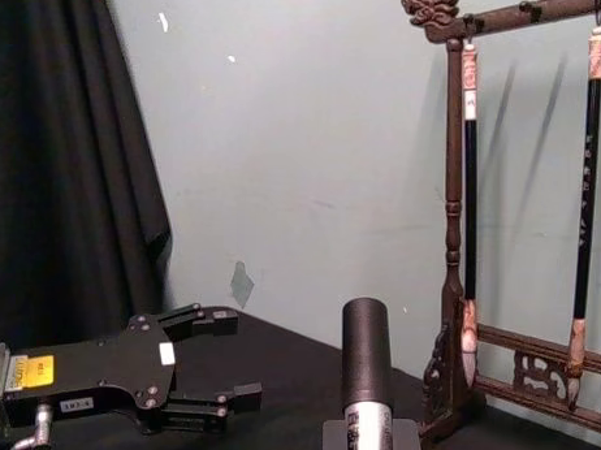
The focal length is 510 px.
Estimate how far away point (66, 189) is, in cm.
88.8
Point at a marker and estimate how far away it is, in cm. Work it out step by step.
Location: (367, 410)
Edges: (344, 419), (391, 418)
Size in the image = sqrt((391 - 344)^2 + (419 - 418)^2) = 47 px
Real size: about 1.4 cm
Distance = focal length * real size / size in the image = 510 * 1.4 / 47 = 15.2 cm
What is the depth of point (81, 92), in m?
0.874
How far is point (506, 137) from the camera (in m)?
0.427
